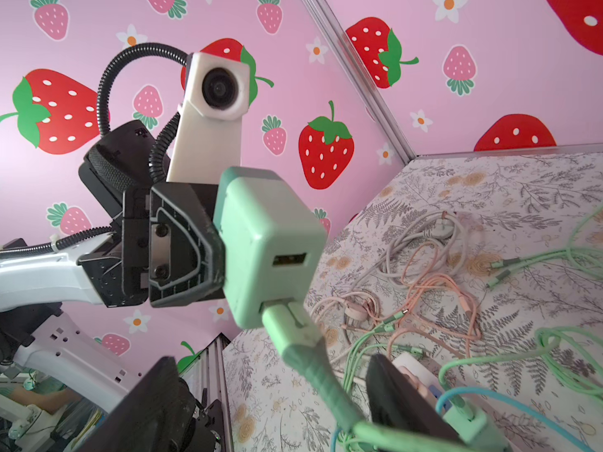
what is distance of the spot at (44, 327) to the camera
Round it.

35 cm

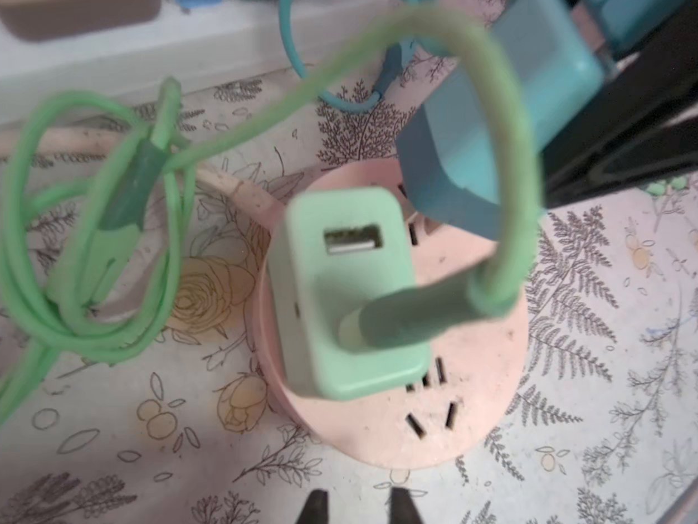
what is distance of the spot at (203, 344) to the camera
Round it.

13 cm

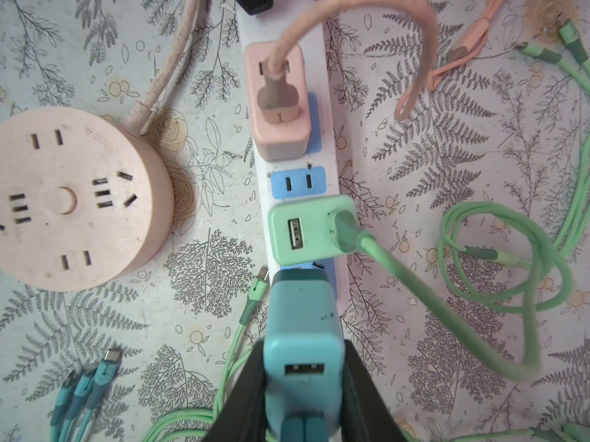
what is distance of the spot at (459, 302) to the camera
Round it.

19 cm

